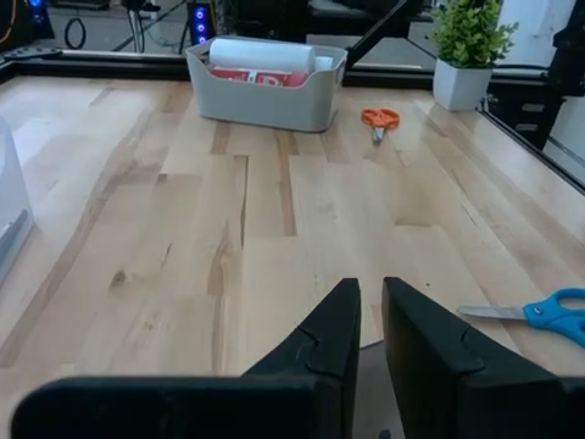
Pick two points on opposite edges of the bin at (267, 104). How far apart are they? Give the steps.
Physical span ≈ 18.6 cm
Edge pixels: (192, 79), (339, 90)
Span in the image = √((339 - 192)² + (90 - 79)²) = 147 px
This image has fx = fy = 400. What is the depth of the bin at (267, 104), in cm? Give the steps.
Distance = focal length × physical span / span in the image = 400 × 18.6 / 147 = 50.6 cm
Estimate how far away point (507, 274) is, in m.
0.294
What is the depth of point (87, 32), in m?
3.602
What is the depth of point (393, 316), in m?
0.091
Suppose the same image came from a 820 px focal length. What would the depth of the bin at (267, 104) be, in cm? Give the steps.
Distance = focal length × physical span / span in the image = 820 × 18.6 / 147 = 103.8 cm
